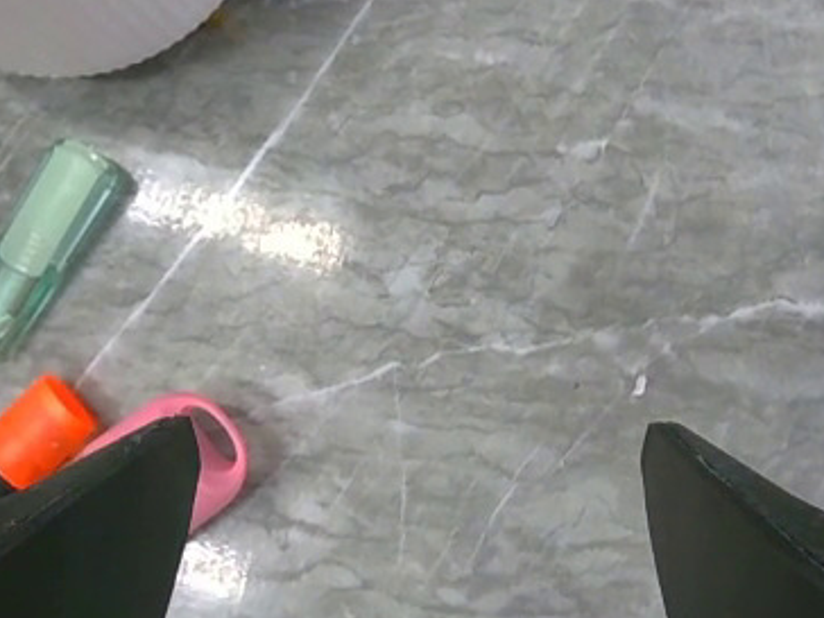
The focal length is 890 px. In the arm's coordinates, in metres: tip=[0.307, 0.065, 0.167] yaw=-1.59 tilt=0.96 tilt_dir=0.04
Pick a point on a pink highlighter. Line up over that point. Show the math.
Pink highlighter: at (225, 476)
Going straight down, the gripper lands at: (471, 420)
Error right in the picture ≈ -0.077 m
Error up in the picture ≈ -0.018 m
Picture right, in the arm's axes = (cos(yaw), sin(yaw)) = (cos(-1.59), sin(-1.59)) = (-0.019, -1.000)
Picture up, in the arm's axes = (-sin(yaw), cos(yaw)) = (1.000, -0.019)
Move = error right × picture right + error up × picture up = -0.077 × (-0.019, -1.000) + (-0.018) × (1.000, -0.019) = (-0.017, 0.077) m
Target = tip + move = (0.307, 0.065) + (-0.017, 0.077) = (0.290, 0.142) m
Distance to move = √((-0.017)² + 0.077²) = 0.079 m
Lined up before moving (within 0.02 m)? 0.079 ≥ 0.02, so no
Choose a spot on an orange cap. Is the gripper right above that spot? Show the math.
Orange cap: at (48, 424)
Going straight down, the gripper lands at: (471, 420)
Error right in the picture ≈ -0.141 m
Error up in the picture ≈ -0.003 m
Picture right, in the arm's axes = (cos(yaw), sin(yaw)) = (cos(-1.59), sin(-1.59)) = (-0.019, -1.000)
Picture up, in the arm's axes = (-sin(yaw), cos(yaw)) = (1.000, -0.019)
Move = error right × picture right + error up × picture up = -0.141 × (-0.019, -1.000) + (-0.003) × (1.000, -0.019) = (0.000, 0.141) m
Target = tip + move = (0.307, 0.065) + (0.000, 0.141) = (0.307, 0.206) m
Distance to move = √(0.000² + 0.141²) = 0.141 m
Lined up (within 0.02 m)? 0.141 ≥ 0.02, so no
